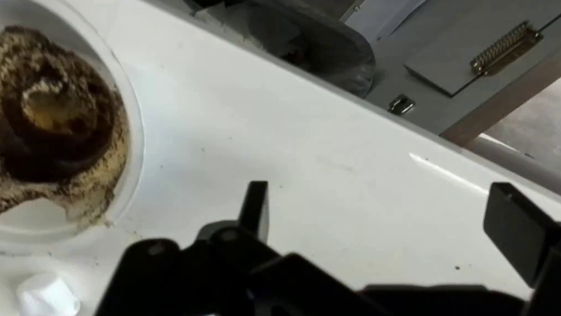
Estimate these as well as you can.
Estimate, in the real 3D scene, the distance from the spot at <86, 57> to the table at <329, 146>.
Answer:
around 16.1 cm
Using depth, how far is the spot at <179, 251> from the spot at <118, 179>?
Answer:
around 13.9 cm
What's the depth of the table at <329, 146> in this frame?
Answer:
around 26.4 cm
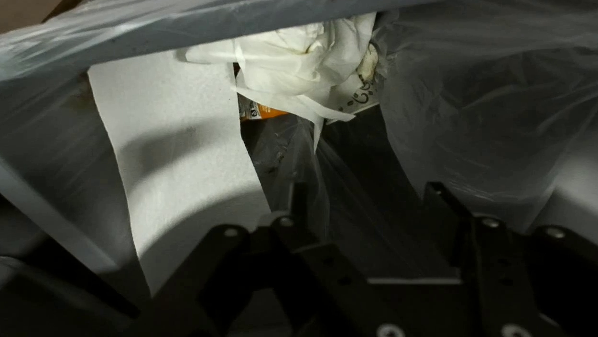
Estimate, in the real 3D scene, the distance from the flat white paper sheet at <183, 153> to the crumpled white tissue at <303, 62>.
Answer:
around 15.6 cm
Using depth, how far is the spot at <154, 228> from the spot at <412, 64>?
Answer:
around 29.2 cm
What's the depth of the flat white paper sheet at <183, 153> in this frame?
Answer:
around 37.0 cm
